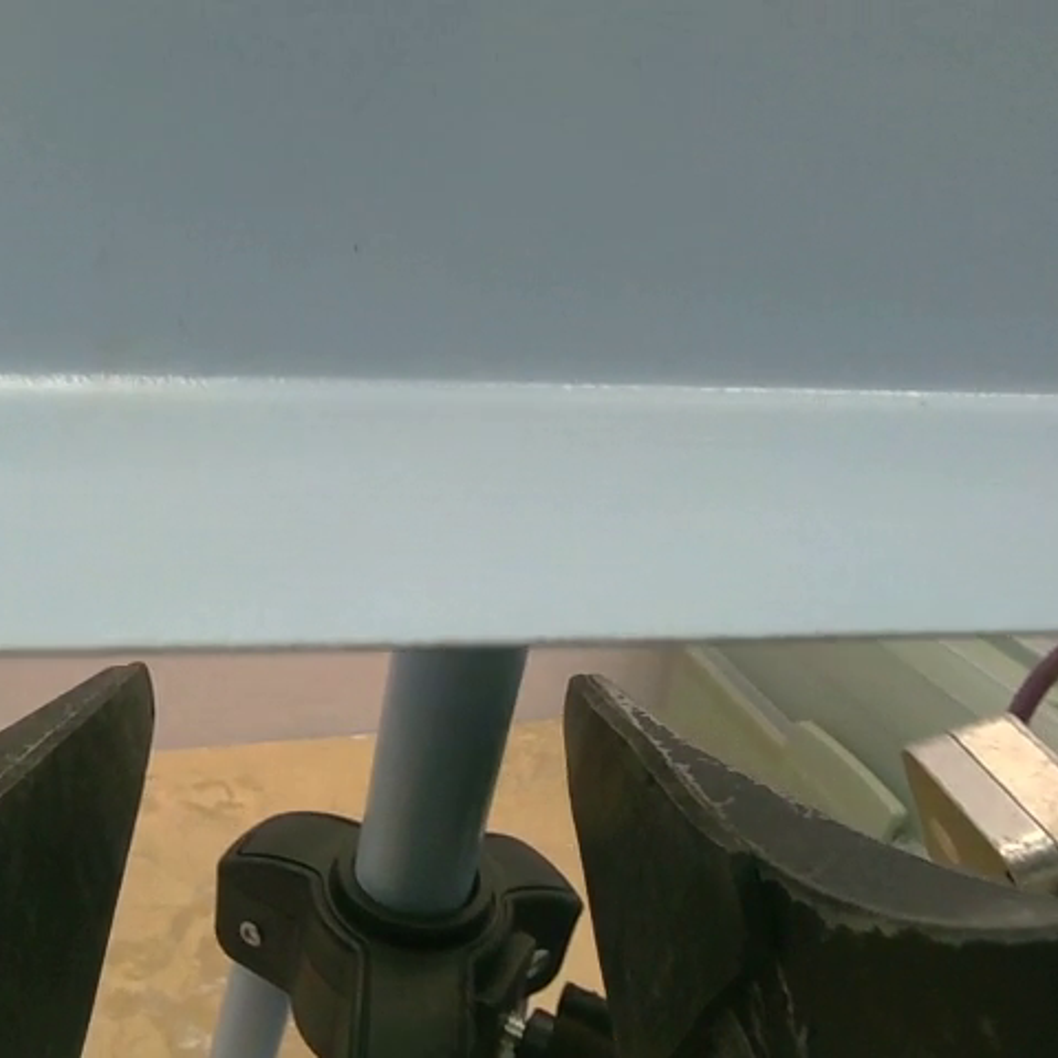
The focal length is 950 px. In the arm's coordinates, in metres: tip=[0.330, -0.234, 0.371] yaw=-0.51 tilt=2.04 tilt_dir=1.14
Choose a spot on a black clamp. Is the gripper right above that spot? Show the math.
Black clamp: pixel (408, 986)
Spot straight below the gripper: (332, 851)
Offset right in the picture ≈ 0.013 m
Offset up in the picture ≈ -0.021 m
Picture right, in the arm's axes = (cos(yaw), sin(yaw)) = (cos(-0.51), sin(-0.51)) = (0.873, -0.488)
Picture up, in the arm's axes = (-sin(yaw), cos(yaw)) = (0.488, 0.873)
Move = offset right × picture right + offset up × picture up = 0.013 × (0.873, -0.488) + (-0.021) × (0.488, 0.873) = (0.001, -0.025) m
New position = tip + move = (0.330, -0.234) + (0.001, -0.025) = (0.331, -0.259) m
Length of the move = √(0.001² + (-0.025)²) = 0.025 m
Lined up (within 0.02 m)? 0.025 ≥ 0.02, so no
